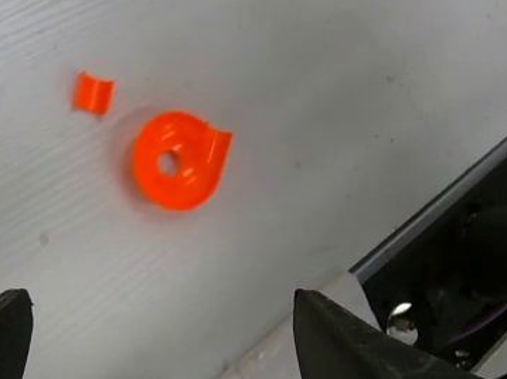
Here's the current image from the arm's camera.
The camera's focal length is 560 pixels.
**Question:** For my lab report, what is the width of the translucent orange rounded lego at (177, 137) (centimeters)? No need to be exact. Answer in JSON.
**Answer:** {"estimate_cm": 4}

